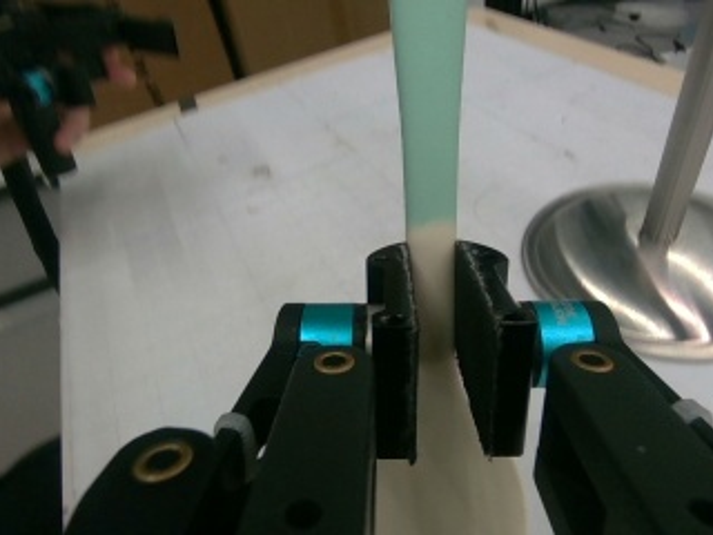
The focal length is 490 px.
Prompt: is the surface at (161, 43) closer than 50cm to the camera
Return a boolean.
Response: True

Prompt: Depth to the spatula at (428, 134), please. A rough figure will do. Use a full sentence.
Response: Measured from the camera, the spatula at (428, 134) is 9cm away.

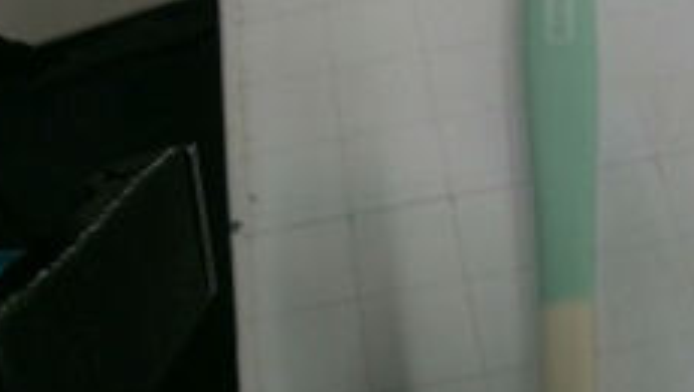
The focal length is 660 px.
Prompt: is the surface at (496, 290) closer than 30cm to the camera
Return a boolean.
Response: True

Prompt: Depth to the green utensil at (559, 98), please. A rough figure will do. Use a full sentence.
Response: Measured from the camera, the green utensil at (559, 98) is 15cm away.

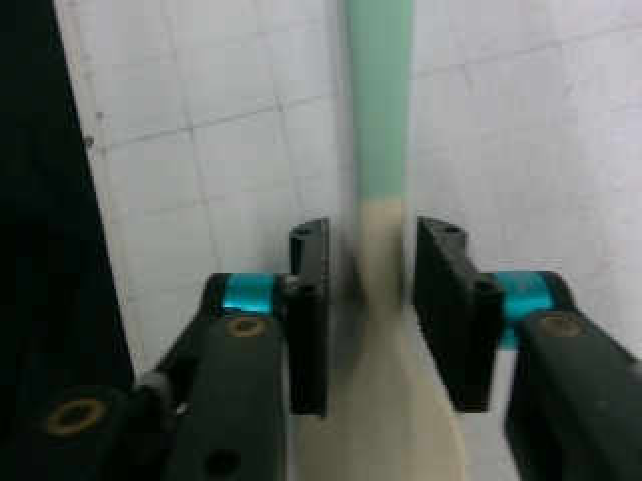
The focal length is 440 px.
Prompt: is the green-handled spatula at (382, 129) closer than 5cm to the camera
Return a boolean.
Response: False

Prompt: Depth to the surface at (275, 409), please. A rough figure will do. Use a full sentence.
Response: Measured from the camera, the surface at (275, 409) is 5cm away.

